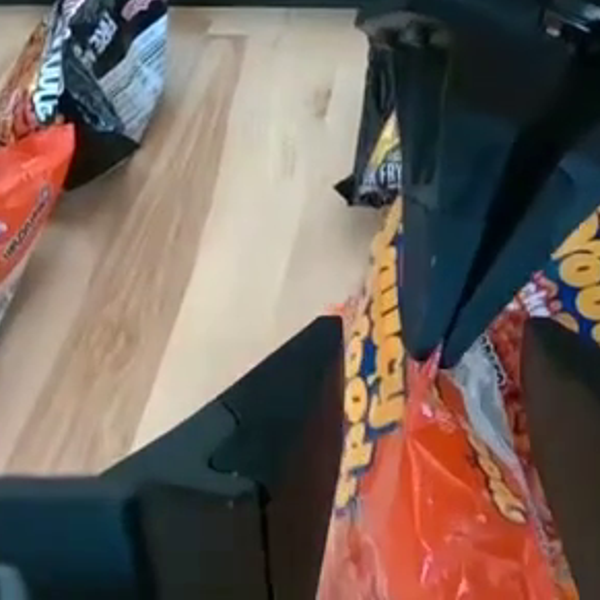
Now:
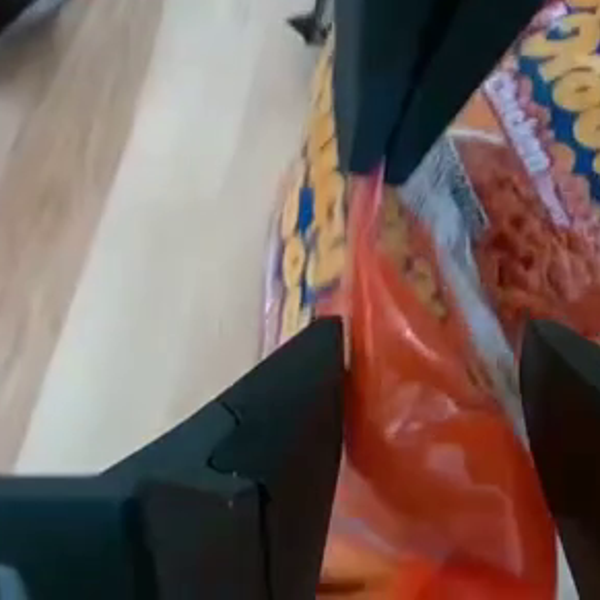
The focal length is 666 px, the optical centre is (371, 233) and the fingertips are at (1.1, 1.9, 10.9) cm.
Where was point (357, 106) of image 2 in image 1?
[427, 307]
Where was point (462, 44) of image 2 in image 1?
[511, 264]
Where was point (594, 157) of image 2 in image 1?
[593, 327]
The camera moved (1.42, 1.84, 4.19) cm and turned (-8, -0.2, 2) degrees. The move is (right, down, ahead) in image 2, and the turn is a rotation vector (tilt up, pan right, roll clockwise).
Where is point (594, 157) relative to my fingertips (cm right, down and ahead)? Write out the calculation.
In image 1: (593, 327)
Lens distortion: small
Without the rotation = (593, 327) rotated by (8, 0.2, -2) degrees = (595, 226)
Disparity in y = 226 − 157 = 69 px
Pixels from centre = 226 − 233 = -7 px
Depth = (focal length × move down − pixels from centre × move ahead) ÷ disparity = (666 × 1.84 − (-7) × 4.19) ÷ 69 = (1225.44 − (-29.33)) ÷ 69 = 1254.77 ÷ 69 = 18.2 cm
Right of the camera = (x − centre x) × depth ÷ focal length = (594 − 371) × 18.2 ÷ 666 = 6.1 cm
Down from the camera = (y − centre y) × depth ÷ focal length = (157 − 233) × 18.2 ÷ 666 = -2.1 cm
Offset = (right, down, depth) − fingertips = (6.1, -2.1, 18.2) − (1.1, 1.9, 10.9) = (5.0, -4.0, 7.3) cm
Between the fingers? no
